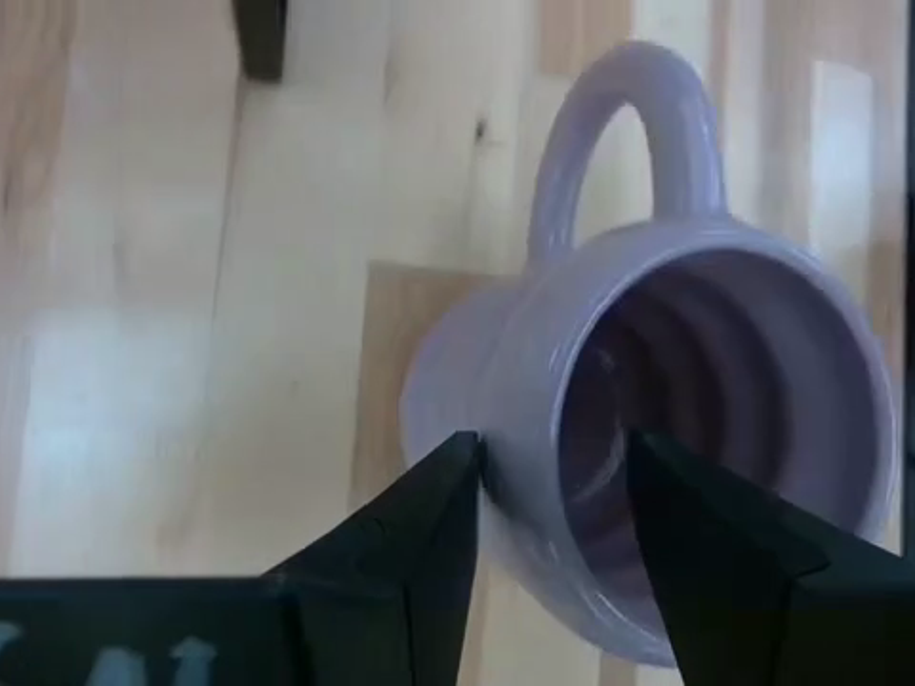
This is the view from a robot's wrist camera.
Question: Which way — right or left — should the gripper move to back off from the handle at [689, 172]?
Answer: Left.

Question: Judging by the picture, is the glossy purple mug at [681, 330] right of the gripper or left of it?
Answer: Right.

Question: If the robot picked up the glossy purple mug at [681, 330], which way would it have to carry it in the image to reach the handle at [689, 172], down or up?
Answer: Up.

